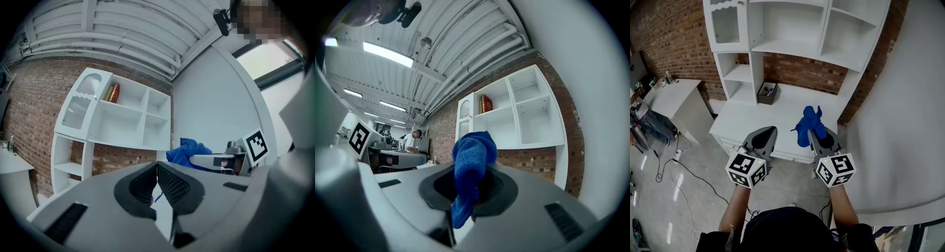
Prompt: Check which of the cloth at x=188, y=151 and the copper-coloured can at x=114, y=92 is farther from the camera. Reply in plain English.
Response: Between the cloth at x=188, y=151 and the copper-coloured can at x=114, y=92, the object deeper in the scene is the copper-coloured can.

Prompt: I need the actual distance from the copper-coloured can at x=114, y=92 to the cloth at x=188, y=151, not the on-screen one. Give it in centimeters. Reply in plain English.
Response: In the real scene, the copper-coloured can at x=114, y=92 and the cloth at x=188, y=151 are separated by 79.5 centimetres, point to point.

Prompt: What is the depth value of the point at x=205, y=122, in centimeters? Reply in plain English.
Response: The distance from the camera to the point at x=205, y=122 comes out to 80.0 centimetres.

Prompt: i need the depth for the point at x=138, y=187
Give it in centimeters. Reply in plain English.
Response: The z-distance from the camera to the point at x=138, y=187 is 6.3 centimetres.

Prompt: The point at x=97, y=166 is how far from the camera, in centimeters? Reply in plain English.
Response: Seen from the camera, the point at x=97, y=166 lies at a depth of 59.7 centimetres.

